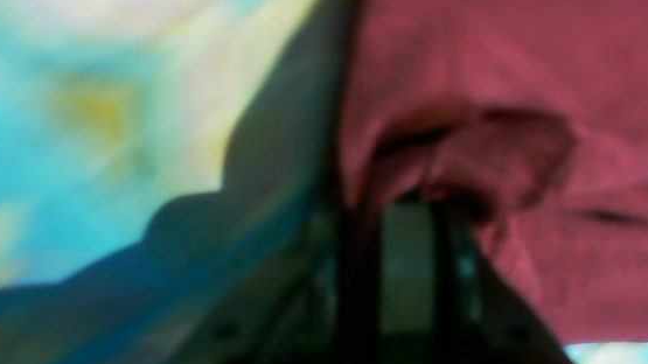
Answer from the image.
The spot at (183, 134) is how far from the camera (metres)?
0.115

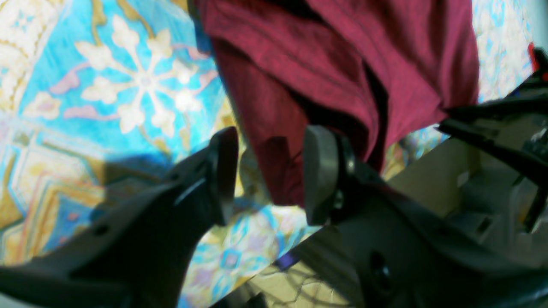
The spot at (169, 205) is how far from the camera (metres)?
0.071

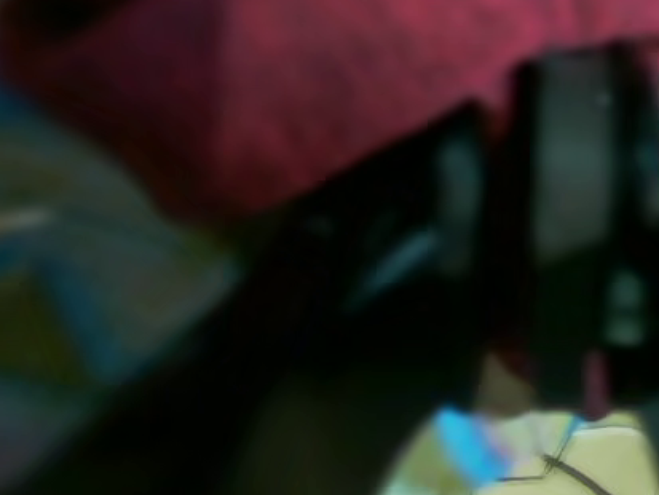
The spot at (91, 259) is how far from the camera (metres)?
0.105

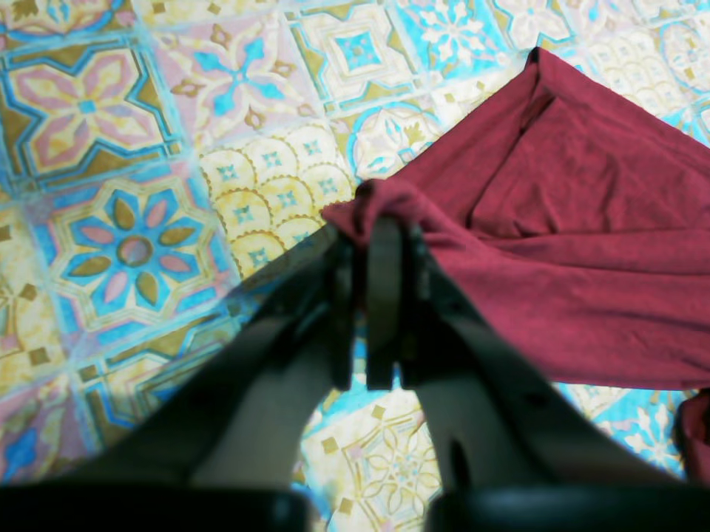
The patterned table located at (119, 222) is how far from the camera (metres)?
0.234

